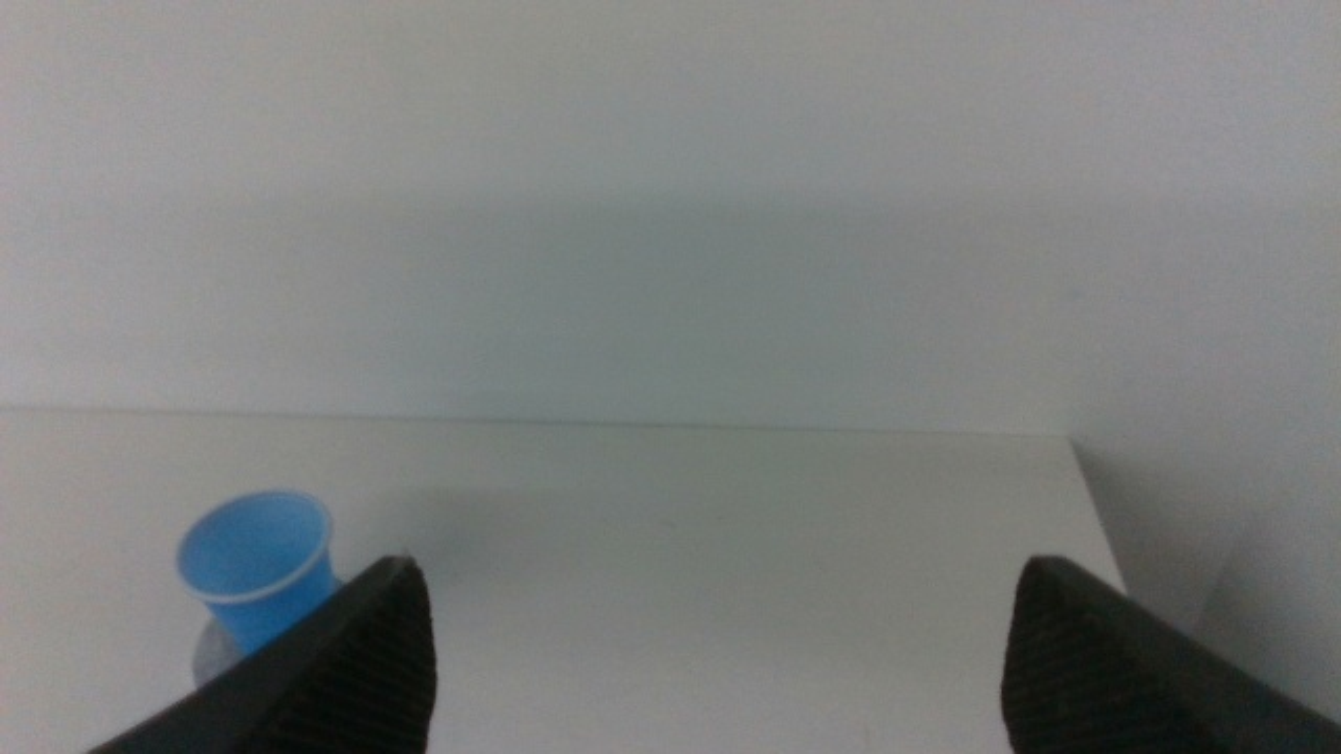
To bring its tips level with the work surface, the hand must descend 32.5 cm.
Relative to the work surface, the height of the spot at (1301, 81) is 25.0 cm.
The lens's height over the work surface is 42.2 cm.
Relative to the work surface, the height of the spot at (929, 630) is 0.0 cm.
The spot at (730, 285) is 12.0 cm above the work surface.
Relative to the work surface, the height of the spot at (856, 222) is 16.4 cm.
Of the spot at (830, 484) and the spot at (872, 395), the spot at (872, 395) is higher.
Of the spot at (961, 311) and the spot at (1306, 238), the spot at (961, 311) is lower.
